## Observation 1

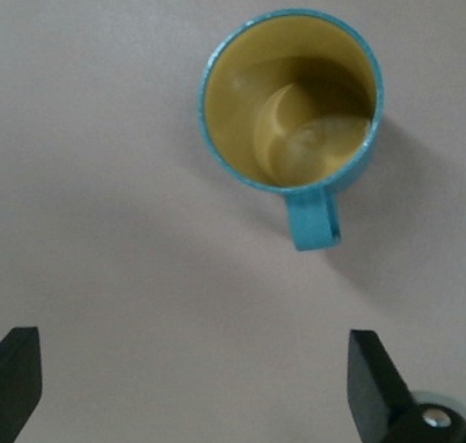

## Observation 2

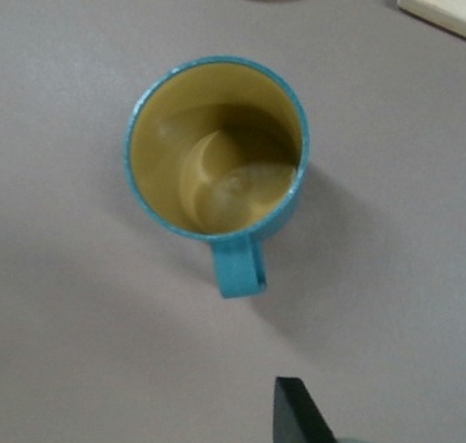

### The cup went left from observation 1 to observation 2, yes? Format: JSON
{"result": "yes"}

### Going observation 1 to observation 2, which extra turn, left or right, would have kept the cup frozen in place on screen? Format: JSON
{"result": "left"}

